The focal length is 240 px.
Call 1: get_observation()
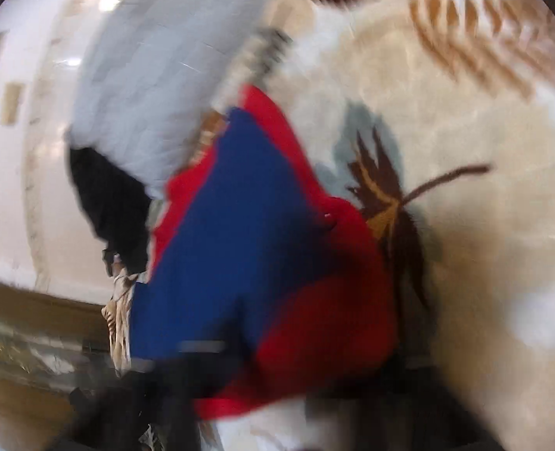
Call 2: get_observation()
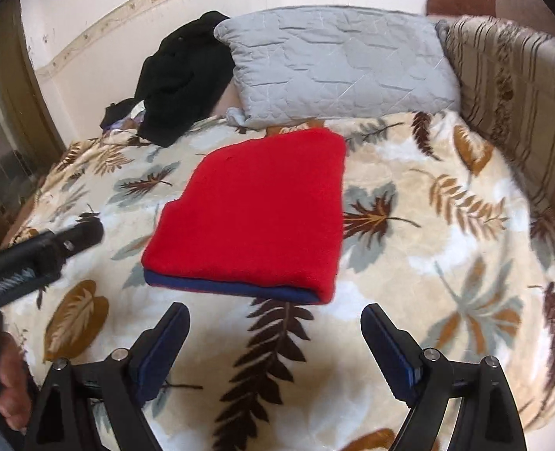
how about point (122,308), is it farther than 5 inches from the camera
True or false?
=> True.
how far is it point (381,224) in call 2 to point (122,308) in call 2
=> ~13.6 inches.
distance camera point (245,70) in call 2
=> ~16.9 inches.
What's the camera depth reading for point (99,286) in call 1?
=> ~42.3 inches.
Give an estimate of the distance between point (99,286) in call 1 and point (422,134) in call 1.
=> ~60.1 inches.
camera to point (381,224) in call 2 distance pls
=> ~11.5 inches.
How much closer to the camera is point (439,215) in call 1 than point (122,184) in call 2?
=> 15.2 inches.
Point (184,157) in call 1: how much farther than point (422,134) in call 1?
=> ~8.5 inches.
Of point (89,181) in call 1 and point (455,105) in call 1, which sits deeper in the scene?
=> Point (89,181) in call 1.
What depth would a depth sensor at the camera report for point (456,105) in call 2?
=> ~14.6 inches.
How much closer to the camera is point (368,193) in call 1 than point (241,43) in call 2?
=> 13.0 inches.
